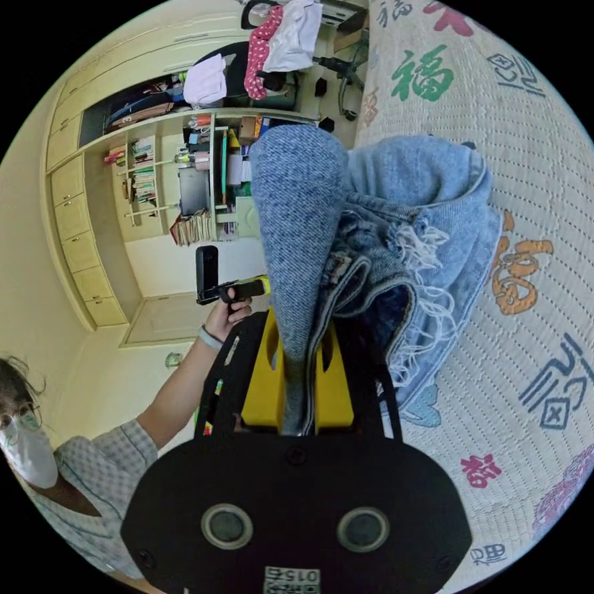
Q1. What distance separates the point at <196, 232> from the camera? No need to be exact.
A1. 5 feet.

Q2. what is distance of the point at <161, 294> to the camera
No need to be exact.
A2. 7 feet.

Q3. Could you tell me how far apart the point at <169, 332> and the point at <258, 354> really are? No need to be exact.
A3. 7 feet.

